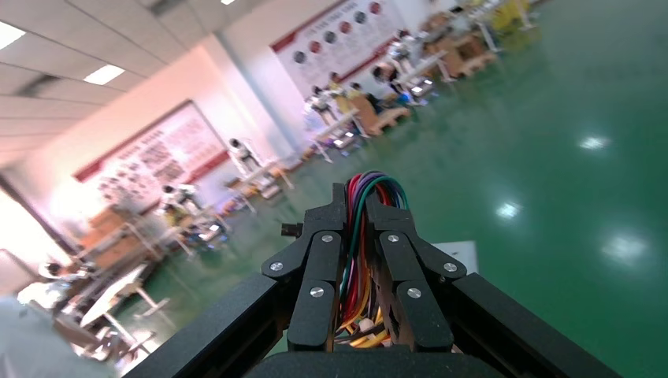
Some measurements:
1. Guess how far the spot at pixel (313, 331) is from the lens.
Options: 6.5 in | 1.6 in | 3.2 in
3.2 in
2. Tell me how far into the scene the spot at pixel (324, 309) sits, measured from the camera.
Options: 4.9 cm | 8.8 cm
8.8 cm
